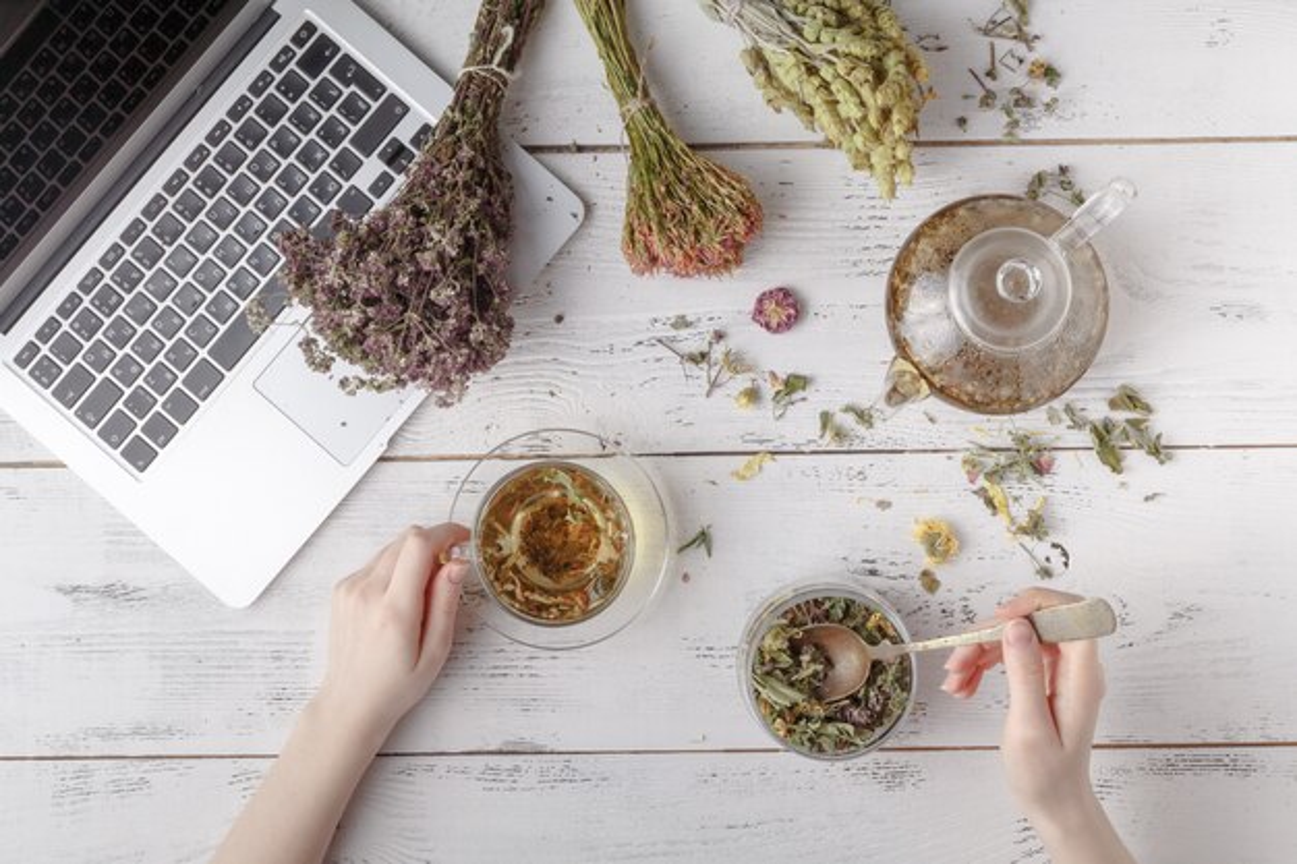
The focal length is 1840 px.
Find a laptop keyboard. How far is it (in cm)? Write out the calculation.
Position in the image: (214, 247)
Edge pixels: (77, 421), (363, 65)
Size in the image = √((363 − 77)² + (421 − 65)²) = 457 px
Actual size ≈ 27.1 cm
Depth = focal length × actual size / size in the image = 1840 × 27.1 / 457 = 109.1 cm
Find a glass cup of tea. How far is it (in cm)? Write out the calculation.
Position in the image: (562, 537)
Edge pixels: (512, 438), (608, 637)
Size in the image = √((608 − 512)² + (637 − 438)²) = 221 px
Actual size ≈ 13.2 cm
Depth = focal length × actual size / size in the image = 1840 × 13.2 / 221 = 109.9 cm
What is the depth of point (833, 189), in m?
1.110
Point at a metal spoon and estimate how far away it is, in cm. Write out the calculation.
Position in the image: (862, 655)
Edge pixels: (796, 639), (1115, 618)
Size in the image = √((1115 − 796)² + (639 − 618)²) = 320 px
Actual size ≈ 18.7 cm
Depth = focal length × actual size / size in the image = 1840 × 18.7 / 320 = 107.5 cm
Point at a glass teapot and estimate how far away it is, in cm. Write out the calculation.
Position in the image: (999, 301)
Edge pixels: (885, 398), (1134, 187)
Size in the image = √((1134 − 885)² + (398 − 187)²) = 326 px
Actual size ≈ 18.7 cm
Depth = focal length × actual size / size in the image = 1840 × 18.7 / 326 = 105.5 cm
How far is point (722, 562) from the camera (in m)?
1.114
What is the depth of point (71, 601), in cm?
112.2
